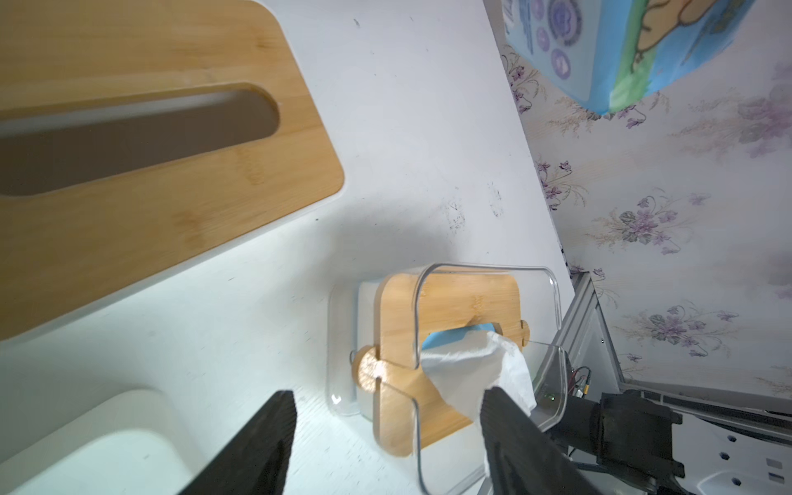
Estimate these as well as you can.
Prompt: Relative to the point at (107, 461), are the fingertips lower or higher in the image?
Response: Higher

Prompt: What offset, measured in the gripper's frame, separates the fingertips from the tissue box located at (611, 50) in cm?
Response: Right 9 centimeters; up 10 centimeters; forward 7 centimeters

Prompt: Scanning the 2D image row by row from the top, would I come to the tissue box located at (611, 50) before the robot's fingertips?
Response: Yes

